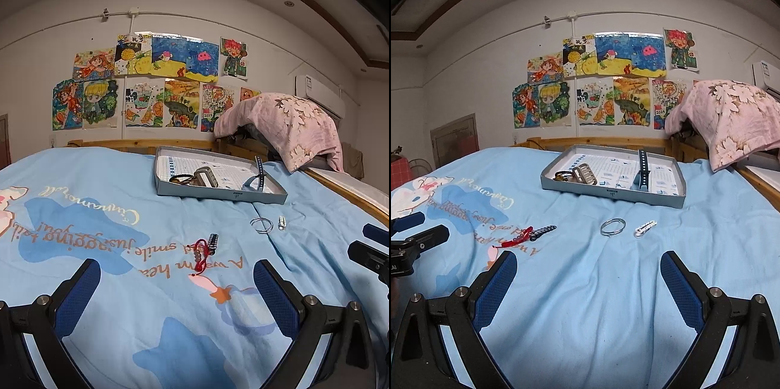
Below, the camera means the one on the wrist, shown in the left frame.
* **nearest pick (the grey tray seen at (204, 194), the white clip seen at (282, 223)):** The white clip.
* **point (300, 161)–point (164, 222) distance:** 567 millimeters.
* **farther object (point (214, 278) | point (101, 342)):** Point (214, 278).
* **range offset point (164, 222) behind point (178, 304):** 155 millimeters.
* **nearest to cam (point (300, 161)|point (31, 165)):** Point (31, 165).
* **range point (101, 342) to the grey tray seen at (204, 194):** 346 millimeters.
